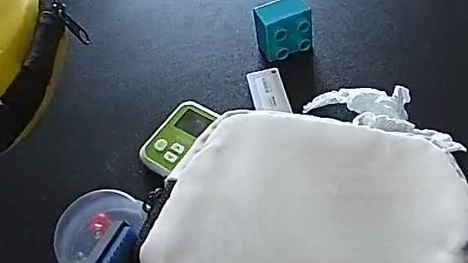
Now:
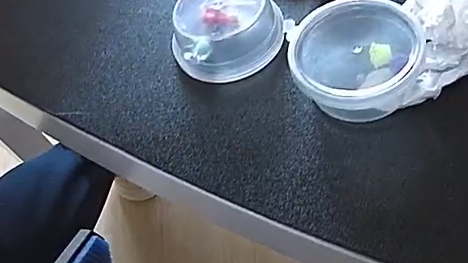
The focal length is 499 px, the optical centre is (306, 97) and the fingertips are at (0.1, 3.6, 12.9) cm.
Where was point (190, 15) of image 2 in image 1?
[76, 224]
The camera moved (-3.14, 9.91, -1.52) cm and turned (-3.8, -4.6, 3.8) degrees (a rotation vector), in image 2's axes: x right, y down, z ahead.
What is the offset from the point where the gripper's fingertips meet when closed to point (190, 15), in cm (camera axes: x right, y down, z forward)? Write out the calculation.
In image 1: (76, 224)
Lens distortion: too large to triangulate
Depth ≈ 24.1 cm
Right of the camera ≈ -5.7 cm
Down from the camera ≈ -4.1 cm
Offset = (right, down, depth) − fingertips = (-5.7, -4.1, 24.1) − (0.1, 3.6, 12.9) = (-5.8, -7.7, 11.2) cm
Would closing now pinch that exact spot? no
